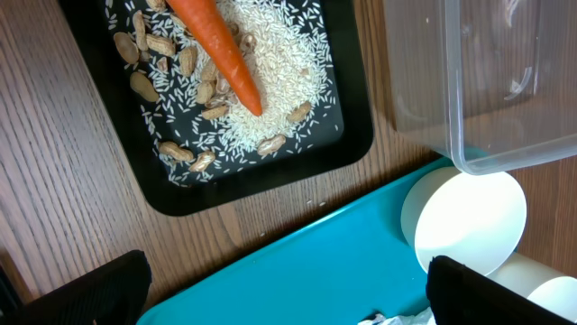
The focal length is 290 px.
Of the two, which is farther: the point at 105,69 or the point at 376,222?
the point at 376,222

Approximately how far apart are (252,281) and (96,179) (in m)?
0.173

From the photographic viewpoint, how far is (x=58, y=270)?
0.260m

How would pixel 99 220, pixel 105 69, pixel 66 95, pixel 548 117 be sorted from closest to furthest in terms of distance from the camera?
pixel 105 69, pixel 66 95, pixel 99 220, pixel 548 117

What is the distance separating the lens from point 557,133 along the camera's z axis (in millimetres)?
248

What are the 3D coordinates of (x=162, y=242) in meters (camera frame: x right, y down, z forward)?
(-0.118, 0.074, 0.272)

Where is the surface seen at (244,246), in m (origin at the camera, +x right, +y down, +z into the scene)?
(-0.044, 0.083, 0.290)

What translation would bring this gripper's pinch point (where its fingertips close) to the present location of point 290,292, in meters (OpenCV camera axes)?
(0.002, 0.103, 0.215)

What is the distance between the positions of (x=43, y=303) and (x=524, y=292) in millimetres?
342

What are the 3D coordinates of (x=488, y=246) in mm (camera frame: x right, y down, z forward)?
(207, 87, 302)

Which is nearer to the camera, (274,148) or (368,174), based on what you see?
(274,148)

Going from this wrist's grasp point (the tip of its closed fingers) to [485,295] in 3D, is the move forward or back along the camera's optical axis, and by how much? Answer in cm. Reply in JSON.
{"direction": "back", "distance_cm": 2.6}

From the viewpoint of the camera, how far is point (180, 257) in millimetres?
280

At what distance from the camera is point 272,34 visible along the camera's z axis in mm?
235

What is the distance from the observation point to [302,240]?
0.296 metres

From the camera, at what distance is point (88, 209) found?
0.252 meters

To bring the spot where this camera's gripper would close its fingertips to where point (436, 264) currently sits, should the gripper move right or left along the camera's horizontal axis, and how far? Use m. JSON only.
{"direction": "right", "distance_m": 0.047}

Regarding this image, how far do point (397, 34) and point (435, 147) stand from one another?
0.323 ft

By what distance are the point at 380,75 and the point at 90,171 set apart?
0.875 ft

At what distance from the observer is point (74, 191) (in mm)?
246

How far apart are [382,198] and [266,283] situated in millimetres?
148

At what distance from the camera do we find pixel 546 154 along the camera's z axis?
0.671 ft

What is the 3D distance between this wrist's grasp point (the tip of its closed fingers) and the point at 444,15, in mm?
168

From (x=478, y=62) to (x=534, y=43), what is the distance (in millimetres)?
63

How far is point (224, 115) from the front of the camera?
0.812 ft

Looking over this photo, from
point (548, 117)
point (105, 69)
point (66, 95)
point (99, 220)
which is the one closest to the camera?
point (105, 69)

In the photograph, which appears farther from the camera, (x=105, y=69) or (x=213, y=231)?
(x=213, y=231)
